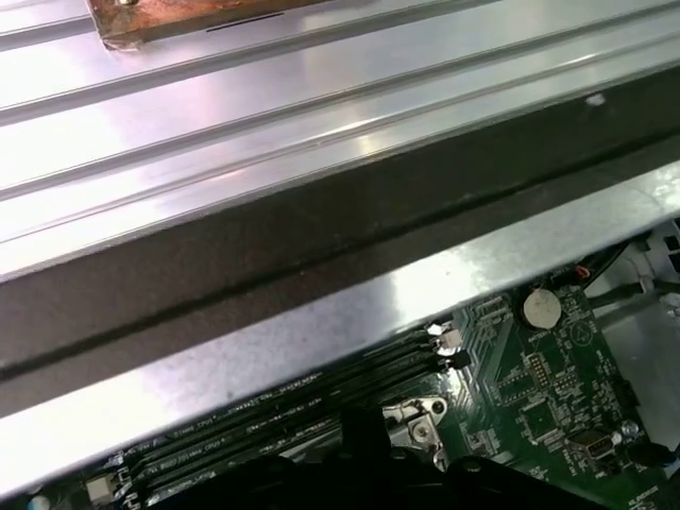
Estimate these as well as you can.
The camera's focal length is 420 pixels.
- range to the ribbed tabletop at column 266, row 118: 225 millimetres.
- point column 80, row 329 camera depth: 39 millimetres.
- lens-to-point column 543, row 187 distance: 50 millimetres.
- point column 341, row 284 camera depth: 44 millimetres.
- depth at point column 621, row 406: 206 millimetres.
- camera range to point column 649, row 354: 229 millimetres.
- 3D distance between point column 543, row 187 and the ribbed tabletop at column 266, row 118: 197 millimetres.
